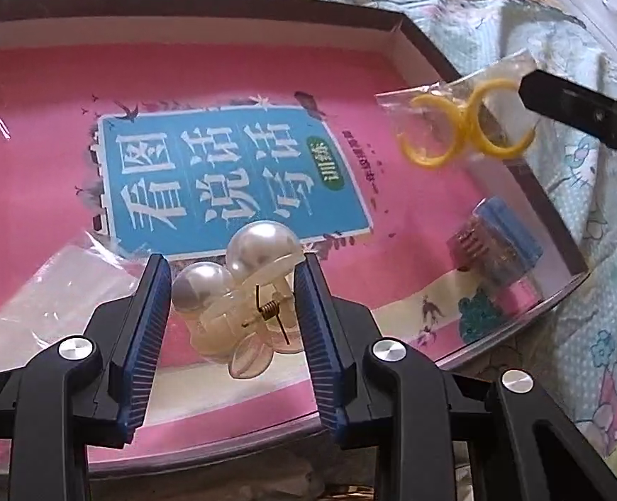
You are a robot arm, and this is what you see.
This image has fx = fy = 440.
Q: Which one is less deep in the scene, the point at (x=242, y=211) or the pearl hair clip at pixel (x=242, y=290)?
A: pearl hair clip at pixel (x=242, y=290)
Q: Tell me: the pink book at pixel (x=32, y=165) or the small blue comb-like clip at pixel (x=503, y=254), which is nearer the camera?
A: pink book
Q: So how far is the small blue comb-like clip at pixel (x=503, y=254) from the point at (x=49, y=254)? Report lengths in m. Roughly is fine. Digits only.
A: 0.20
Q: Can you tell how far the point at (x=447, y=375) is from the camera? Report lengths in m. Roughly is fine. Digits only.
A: 0.08
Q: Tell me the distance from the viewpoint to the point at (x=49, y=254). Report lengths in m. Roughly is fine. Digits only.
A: 0.15
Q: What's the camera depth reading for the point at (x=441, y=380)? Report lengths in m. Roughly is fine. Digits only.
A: 0.08
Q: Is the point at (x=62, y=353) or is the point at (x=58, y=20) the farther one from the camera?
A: point at (x=58, y=20)
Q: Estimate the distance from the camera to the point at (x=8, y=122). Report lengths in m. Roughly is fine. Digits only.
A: 0.16
